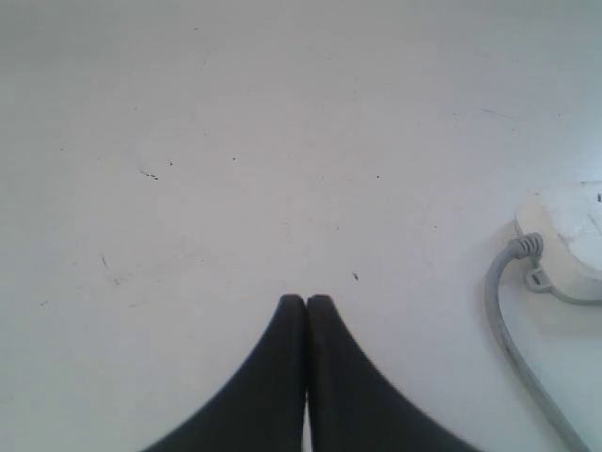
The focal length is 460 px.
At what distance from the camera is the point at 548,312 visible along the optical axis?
0.774ft

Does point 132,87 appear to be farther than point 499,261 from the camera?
Yes

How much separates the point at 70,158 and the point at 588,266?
11.52 inches

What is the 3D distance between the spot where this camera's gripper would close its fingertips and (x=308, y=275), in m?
0.121

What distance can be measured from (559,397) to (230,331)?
0.149 m

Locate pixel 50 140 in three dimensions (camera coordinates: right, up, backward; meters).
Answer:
(-0.159, 0.041, -0.298)

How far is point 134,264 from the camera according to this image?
0.239 m

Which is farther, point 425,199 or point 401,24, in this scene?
point 401,24

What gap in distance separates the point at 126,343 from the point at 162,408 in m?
0.035

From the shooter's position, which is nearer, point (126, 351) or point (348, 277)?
point (126, 351)

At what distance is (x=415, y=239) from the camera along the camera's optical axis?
0.861 ft

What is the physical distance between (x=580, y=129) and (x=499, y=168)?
8.8 cm

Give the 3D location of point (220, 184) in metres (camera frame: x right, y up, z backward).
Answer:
(-0.048, 0.013, -0.282)

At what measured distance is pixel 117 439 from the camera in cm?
18.3

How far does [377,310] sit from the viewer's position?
0.229m

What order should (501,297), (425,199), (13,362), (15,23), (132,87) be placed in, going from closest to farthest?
(13,362), (501,297), (425,199), (132,87), (15,23)

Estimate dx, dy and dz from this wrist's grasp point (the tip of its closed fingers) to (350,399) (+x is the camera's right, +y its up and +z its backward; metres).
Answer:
(0.006, 0.002, 0.047)

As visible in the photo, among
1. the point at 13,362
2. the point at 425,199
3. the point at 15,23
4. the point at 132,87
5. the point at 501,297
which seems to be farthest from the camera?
the point at 15,23

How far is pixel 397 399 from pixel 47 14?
1.511 ft

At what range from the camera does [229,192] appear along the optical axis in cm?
27.8

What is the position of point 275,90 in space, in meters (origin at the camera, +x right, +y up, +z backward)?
(-0.019, 0.087, -0.355)

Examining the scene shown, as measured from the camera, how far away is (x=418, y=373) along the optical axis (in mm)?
208

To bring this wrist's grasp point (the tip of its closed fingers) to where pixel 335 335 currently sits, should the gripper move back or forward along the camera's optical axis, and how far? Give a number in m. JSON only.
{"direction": "back", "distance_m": 0.026}

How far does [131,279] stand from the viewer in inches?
9.15

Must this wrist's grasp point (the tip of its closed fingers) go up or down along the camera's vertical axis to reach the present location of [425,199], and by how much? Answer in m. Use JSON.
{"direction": "up", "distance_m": 0.036}

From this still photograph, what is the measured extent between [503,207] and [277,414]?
0.253 m

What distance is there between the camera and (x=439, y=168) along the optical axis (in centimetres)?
30.6
